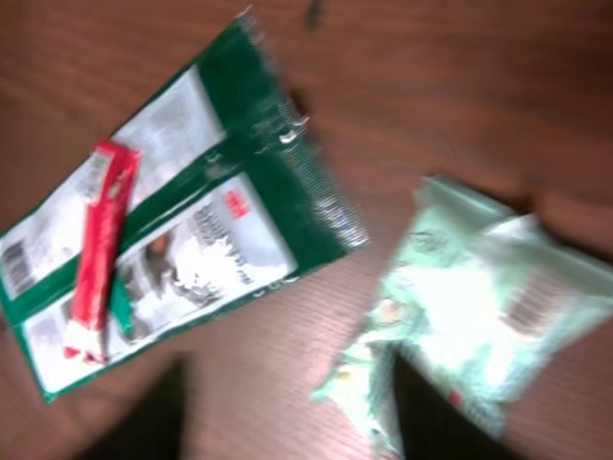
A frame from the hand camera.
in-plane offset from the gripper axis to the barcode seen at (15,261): 21.1 cm left, 8.8 cm down
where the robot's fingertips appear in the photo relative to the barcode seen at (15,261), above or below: below
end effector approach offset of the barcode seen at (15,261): 21.3 cm
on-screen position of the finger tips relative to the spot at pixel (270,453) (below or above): above
